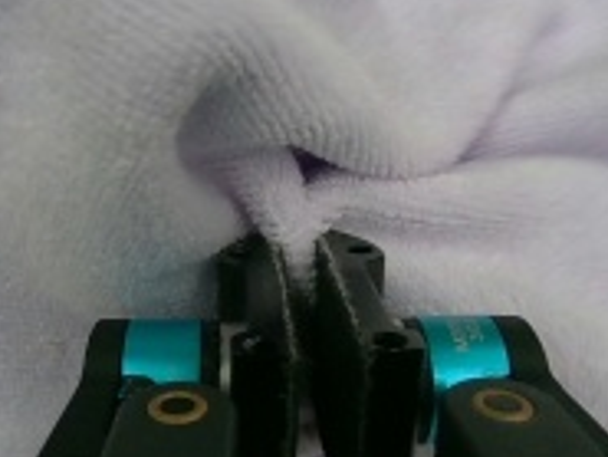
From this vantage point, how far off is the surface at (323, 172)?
0.129 m
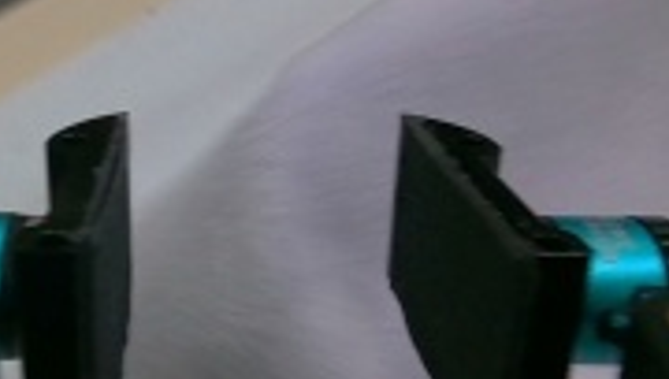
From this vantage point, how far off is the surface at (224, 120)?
0.342 m
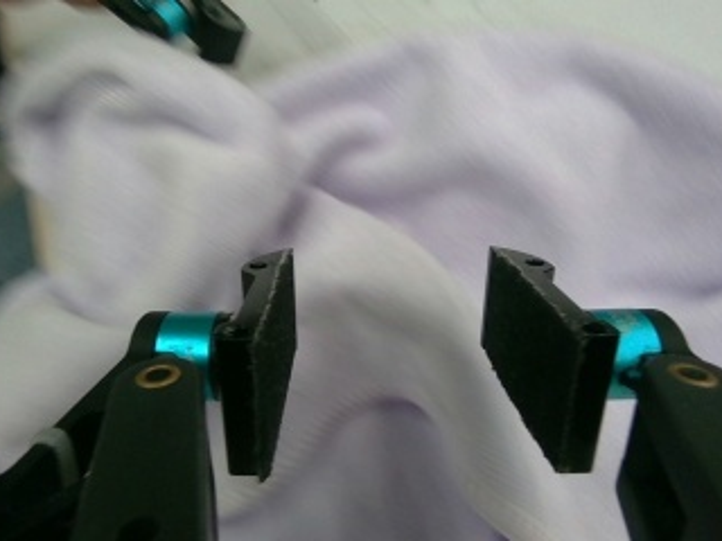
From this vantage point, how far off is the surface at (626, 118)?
0.185 m
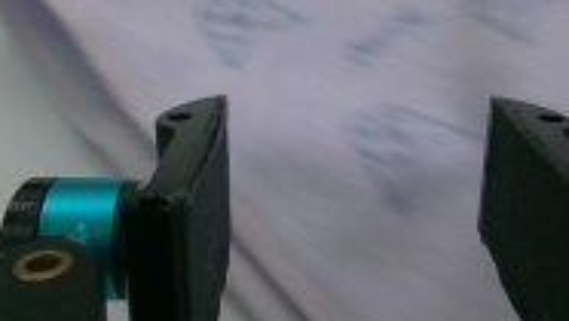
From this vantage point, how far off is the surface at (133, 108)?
0.182 m
